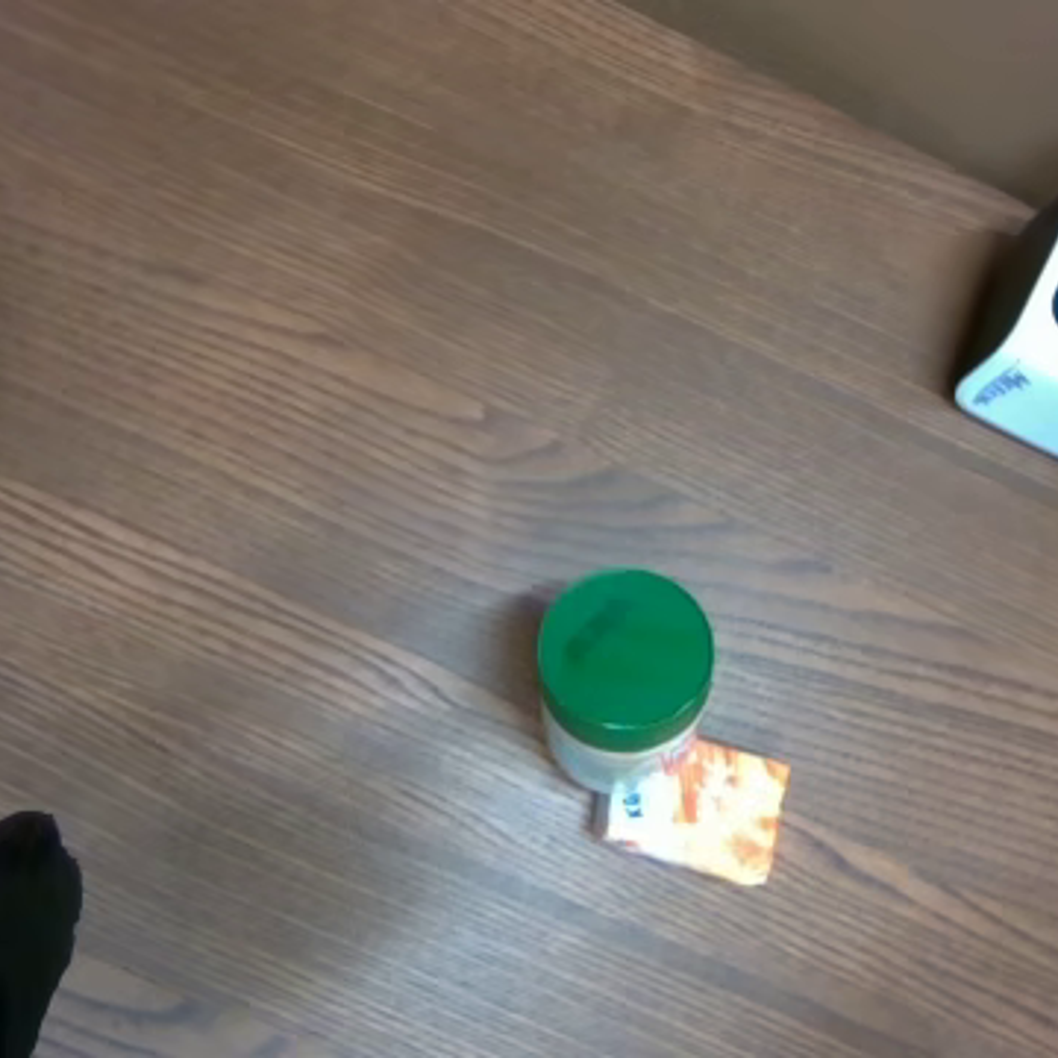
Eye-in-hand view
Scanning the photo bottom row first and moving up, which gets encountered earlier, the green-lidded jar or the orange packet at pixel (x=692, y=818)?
The orange packet

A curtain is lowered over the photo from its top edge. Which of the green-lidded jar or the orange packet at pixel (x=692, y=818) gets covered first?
The green-lidded jar

